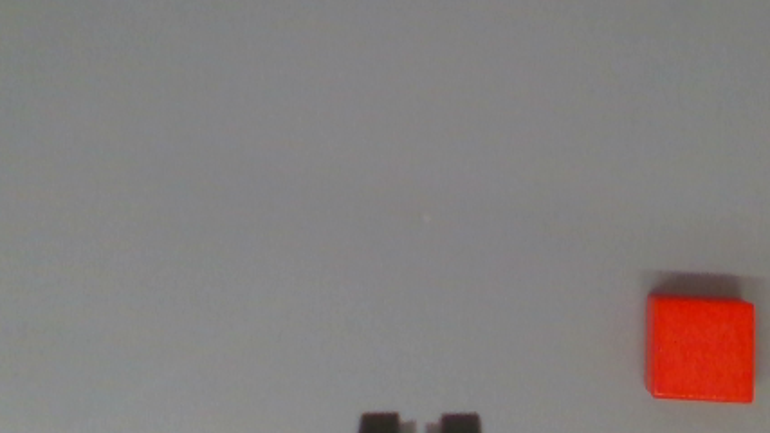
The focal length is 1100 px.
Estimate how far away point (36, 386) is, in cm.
52.0
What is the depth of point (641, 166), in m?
0.519
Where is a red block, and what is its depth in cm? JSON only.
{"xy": [698, 358], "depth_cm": 49.3}
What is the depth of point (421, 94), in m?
0.523
